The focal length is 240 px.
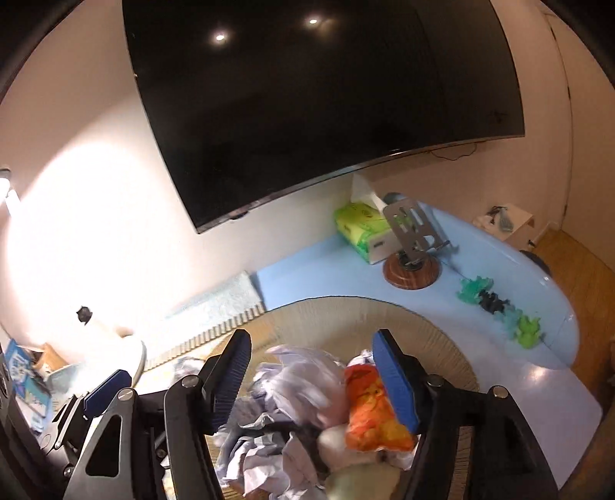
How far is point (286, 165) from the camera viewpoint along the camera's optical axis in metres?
0.282

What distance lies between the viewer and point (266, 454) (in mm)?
118

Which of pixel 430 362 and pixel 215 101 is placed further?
pixel 215 101

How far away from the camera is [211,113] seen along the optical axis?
214 millimetres

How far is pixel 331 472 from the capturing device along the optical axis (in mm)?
121

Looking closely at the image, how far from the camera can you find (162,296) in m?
0.407

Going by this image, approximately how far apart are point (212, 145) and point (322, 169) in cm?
14.8

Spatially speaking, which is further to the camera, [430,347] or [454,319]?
[454,319]

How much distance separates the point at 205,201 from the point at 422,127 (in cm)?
36.1

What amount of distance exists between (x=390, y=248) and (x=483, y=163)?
522 mm

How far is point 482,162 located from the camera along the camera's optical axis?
20.68 inches

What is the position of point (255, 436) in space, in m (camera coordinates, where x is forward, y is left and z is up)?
(0.134, 0.038, -0.114)

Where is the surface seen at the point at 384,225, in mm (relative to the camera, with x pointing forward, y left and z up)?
(367, -121, 77)

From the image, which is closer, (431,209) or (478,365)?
(478,365)

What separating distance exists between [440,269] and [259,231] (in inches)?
12.65

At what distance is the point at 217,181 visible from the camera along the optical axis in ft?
0.854

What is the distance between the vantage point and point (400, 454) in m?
0.124
